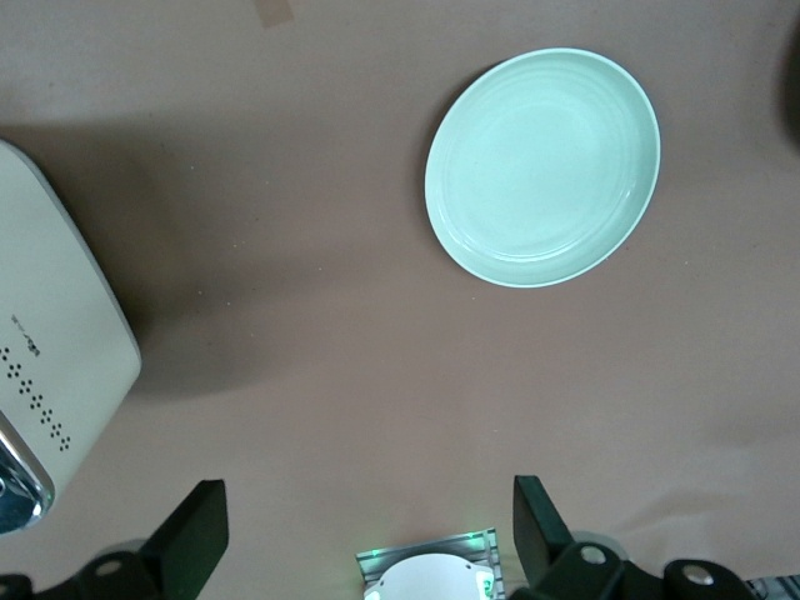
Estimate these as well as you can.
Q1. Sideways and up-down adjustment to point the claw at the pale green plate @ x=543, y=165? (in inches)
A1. right 5.1 in, up 6.3 in

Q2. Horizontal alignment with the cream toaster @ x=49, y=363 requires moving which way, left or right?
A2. left

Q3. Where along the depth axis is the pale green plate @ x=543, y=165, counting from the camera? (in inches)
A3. 16.3 in

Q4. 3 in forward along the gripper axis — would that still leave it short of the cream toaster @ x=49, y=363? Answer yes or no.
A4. yes

